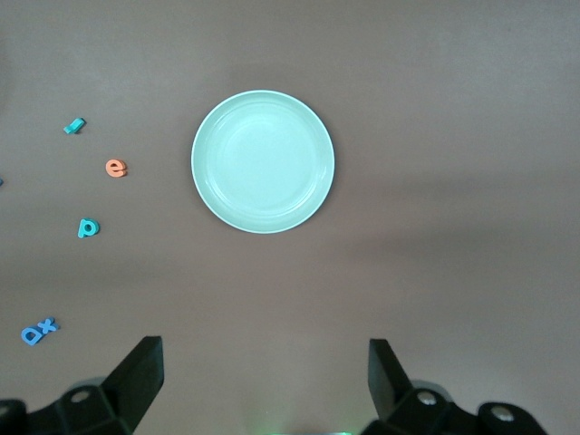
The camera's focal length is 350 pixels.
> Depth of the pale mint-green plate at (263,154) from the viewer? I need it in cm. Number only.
50.3
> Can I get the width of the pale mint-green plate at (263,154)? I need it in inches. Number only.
7.8
